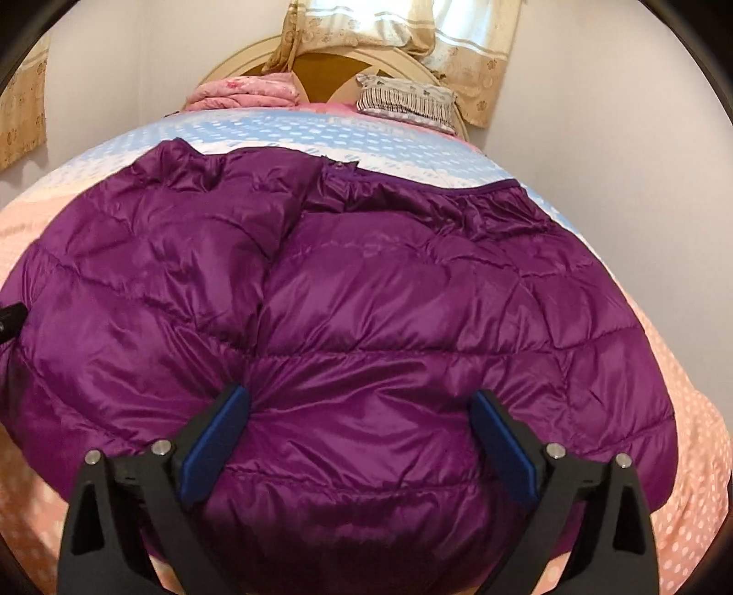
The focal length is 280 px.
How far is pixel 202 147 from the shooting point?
1.341 feet

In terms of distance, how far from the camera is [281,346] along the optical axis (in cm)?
11.2

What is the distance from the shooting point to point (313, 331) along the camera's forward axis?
0.373 feet

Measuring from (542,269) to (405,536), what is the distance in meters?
0.17

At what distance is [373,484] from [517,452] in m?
0.05

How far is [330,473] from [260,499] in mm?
25

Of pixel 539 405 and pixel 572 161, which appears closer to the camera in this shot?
pixel 539 405

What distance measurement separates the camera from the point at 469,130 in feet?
4.86

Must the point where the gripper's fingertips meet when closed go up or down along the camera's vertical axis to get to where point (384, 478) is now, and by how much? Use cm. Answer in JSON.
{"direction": "down", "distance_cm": 1.8}

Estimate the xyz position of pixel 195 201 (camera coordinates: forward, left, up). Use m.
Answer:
(0.146, 0.103, 0.070)

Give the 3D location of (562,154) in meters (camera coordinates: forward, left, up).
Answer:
(1.253, -1.330, 1.034)

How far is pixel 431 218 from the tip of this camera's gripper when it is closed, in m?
0.13

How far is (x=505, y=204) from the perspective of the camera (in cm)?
20.2

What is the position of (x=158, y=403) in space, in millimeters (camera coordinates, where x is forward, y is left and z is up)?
(84, 77, -35)

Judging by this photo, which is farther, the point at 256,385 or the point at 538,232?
the point at 538,232

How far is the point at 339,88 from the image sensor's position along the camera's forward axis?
4.300 ft

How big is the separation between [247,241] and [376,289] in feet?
0.22

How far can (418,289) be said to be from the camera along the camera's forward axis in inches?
5.00

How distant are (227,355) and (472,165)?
78.9 cm

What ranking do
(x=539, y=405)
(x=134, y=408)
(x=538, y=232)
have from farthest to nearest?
(x=538, y=232) > (x=539, y=405) > (x=134, y=408)

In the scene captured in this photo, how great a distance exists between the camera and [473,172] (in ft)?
1.92

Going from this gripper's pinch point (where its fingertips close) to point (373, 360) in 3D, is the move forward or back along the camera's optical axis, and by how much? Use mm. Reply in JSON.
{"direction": "back", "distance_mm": 21}

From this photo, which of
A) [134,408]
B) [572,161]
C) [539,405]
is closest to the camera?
[134,408]

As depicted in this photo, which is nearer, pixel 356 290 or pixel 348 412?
pixel 348 412

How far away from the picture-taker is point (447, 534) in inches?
2.74

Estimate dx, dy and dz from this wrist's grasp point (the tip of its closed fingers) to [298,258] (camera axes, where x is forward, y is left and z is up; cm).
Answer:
(1.1, 3.2, 6.4)

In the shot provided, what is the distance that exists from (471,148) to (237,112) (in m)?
0.98
